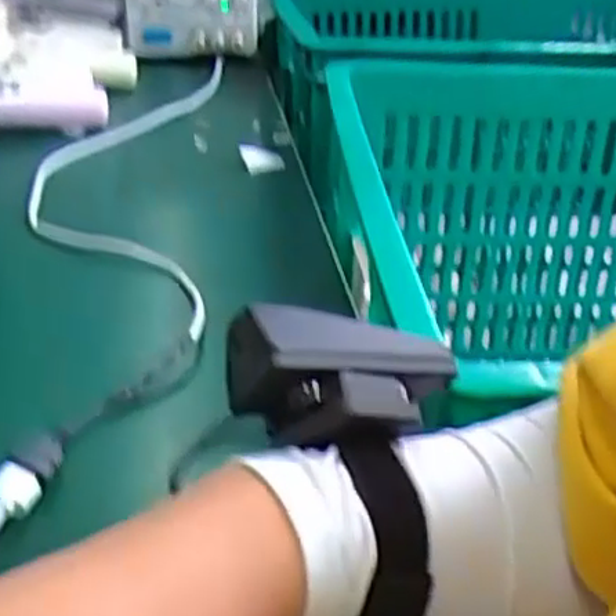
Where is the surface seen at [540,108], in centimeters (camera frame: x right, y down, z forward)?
(19.1, -16.4, 73.1)

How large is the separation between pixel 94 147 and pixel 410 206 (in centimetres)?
28.0

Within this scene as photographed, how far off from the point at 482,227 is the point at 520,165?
0.217ft

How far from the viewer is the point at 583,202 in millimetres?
786

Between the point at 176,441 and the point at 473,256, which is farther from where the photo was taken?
the point at 473,256

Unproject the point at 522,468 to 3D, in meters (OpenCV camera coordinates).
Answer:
(0.066, 0.049, 0.278)

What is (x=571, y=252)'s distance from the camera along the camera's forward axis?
2.689 ft

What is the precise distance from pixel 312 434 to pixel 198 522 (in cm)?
4.4

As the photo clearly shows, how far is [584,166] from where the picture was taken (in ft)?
2.49

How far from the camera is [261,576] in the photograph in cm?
22.2

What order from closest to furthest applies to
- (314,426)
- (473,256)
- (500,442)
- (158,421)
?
1. (314,426)
2. (500,442)
3. (158,421)
4. (473,256)

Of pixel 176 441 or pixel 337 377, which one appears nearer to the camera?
pixel 337 377

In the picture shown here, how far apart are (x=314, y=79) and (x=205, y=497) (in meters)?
0.59

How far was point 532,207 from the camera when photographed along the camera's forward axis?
791 mm

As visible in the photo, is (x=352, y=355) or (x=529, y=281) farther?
(x=529, y=281)

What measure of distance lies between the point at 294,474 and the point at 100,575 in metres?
0.06

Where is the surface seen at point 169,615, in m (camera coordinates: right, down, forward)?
(-0.033, 0.072, 0.212)

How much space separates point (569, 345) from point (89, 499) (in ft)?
2.08

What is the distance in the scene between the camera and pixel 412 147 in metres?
0.75

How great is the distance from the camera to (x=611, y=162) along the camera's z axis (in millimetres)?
759

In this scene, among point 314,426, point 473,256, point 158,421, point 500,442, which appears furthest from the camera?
point 473,256

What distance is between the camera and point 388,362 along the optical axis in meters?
0.28

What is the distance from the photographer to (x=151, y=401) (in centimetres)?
41.6
